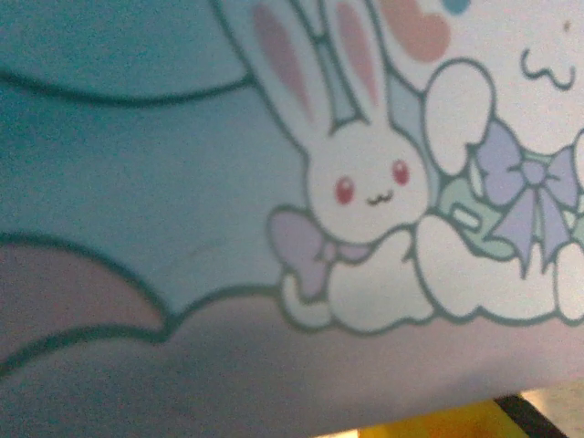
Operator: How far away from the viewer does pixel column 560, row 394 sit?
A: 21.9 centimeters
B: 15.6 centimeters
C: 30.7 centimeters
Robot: A
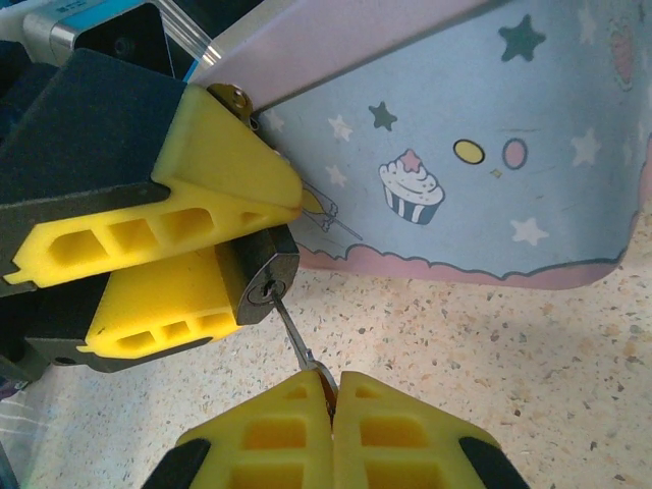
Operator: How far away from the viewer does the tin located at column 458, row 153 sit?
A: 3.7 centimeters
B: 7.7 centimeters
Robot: B
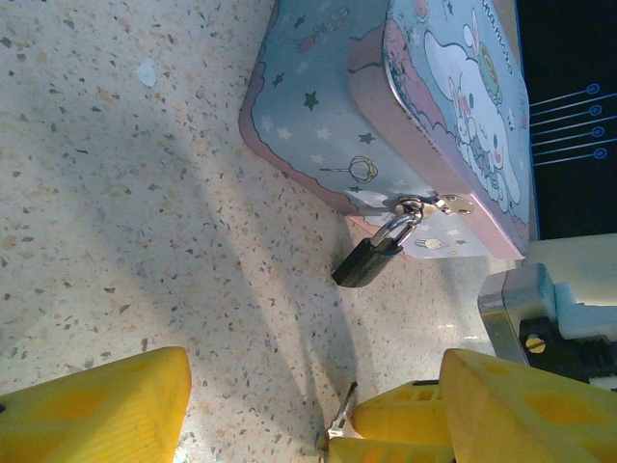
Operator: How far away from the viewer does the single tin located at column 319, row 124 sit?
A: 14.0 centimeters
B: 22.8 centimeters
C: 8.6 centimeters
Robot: A
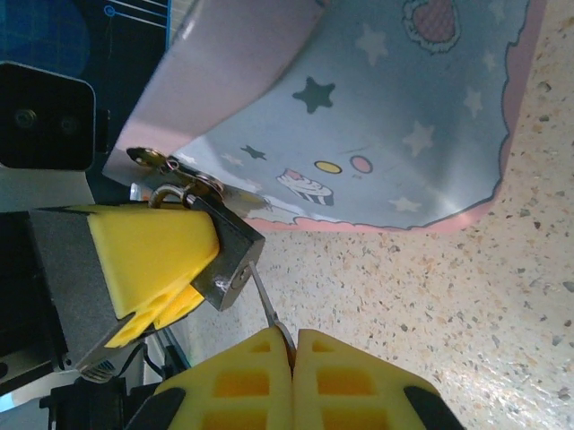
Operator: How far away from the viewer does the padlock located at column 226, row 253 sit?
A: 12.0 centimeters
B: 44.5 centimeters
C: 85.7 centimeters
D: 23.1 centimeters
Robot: A
